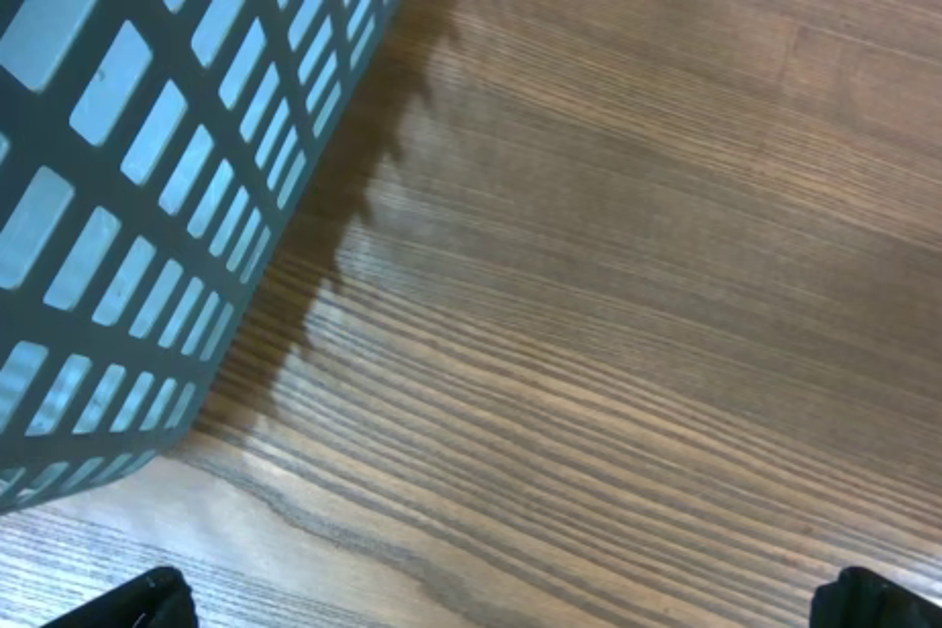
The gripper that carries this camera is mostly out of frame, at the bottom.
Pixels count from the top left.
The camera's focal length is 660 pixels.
Q1. What's the forward offset of the grey basket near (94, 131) from the fingertips along the tool axis?
(A) 7 inches
(B) 3 inches
(C) 1 inch
(D) 2 inches
A1. B

Q2. Which side of the fingers is the grey basket on, and how far over?
(A) 4 inches left
(B) 4 inches right
A2. A

